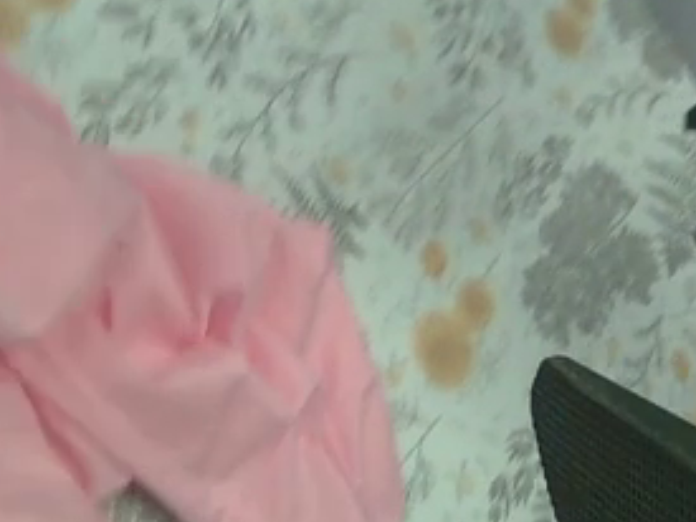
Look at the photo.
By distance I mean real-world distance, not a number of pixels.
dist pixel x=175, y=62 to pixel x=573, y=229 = 0.30 m
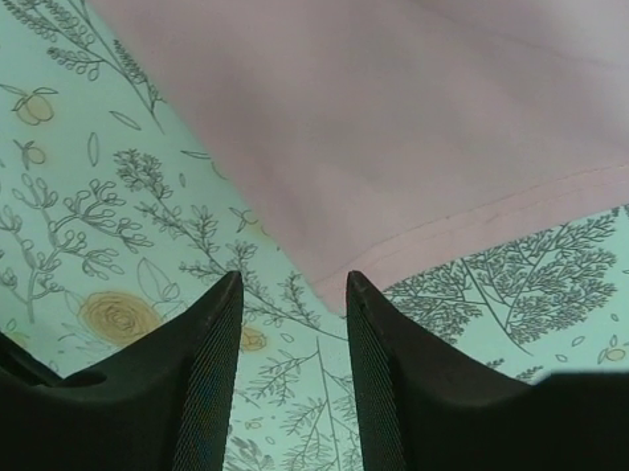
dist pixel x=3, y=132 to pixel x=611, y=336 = 0.25 m
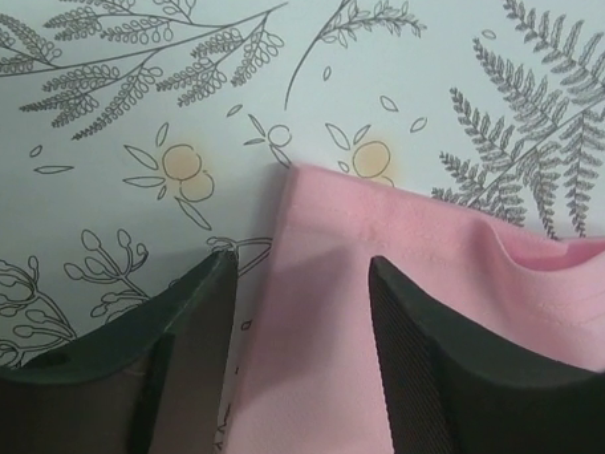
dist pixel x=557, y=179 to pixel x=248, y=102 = 0.11 m
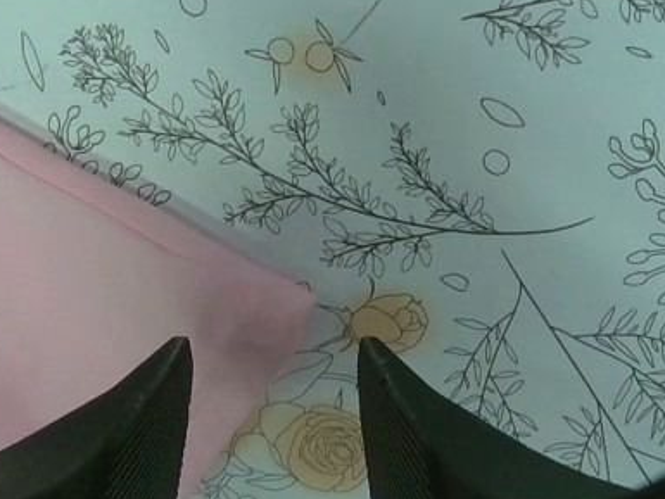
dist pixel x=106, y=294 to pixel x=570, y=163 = 0.12 m
